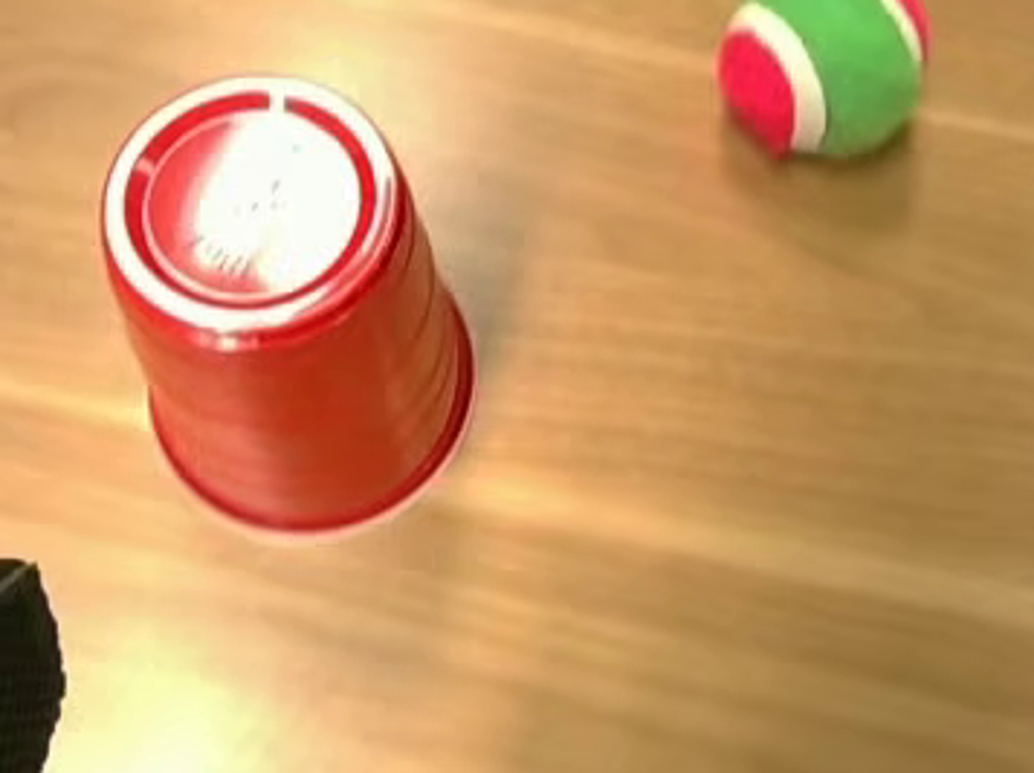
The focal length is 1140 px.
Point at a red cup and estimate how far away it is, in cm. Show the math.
Position in the image: (296, 331)
Edge pixels: (136, 353), (430, 255)
Apparent span = √((430 − 136)² + (353 − 255)²) = 310 px
Real span ≈ 6.6 cm
Depth = focal length × real span / apparent span = 1140 × 6.6 / 310 = 24.3 cm
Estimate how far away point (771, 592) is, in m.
0.320
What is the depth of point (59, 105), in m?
0.364
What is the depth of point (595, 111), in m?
0.384
